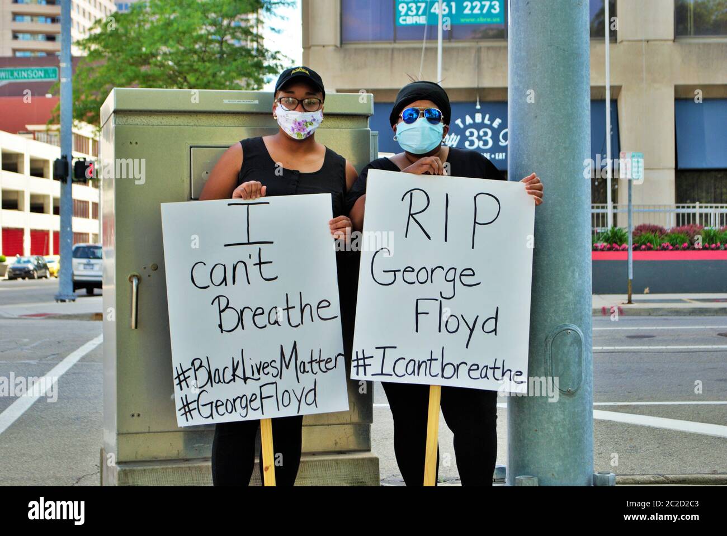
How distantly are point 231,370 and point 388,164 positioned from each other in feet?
3.75

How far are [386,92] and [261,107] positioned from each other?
2230 centimetres

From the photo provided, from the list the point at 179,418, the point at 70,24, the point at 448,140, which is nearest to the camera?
the point at 179,418

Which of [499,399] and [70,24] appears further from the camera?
[70,24]

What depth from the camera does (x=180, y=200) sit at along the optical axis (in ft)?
13.0

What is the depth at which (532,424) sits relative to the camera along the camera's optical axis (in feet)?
11.9

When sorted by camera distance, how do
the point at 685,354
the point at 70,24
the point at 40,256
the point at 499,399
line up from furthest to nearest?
the point at 40,256
the point at 70,24
the point at 685,354
the point at 499,399

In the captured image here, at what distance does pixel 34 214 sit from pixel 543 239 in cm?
6905

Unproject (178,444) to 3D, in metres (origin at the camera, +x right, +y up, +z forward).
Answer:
(-0.90, -0.86, 3.99)

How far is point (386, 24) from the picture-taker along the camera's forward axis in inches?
1008

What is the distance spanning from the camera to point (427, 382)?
3.51 metres

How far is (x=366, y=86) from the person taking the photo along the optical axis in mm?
25516

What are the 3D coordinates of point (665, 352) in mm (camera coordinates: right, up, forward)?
(3838, -1081, 10453)

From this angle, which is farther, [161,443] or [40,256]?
[40,256]

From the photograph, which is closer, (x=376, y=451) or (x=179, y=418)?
(x=179, y=418)

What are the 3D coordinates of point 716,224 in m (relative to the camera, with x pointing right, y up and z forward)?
(8.70, 1.06, 20.25)

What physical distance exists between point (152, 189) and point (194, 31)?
25023mm

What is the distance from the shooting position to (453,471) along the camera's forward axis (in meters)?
5.53

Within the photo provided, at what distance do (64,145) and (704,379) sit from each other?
16077mm

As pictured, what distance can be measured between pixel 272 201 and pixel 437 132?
2.55 feet

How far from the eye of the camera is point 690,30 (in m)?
25.2

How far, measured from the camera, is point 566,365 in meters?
3.55
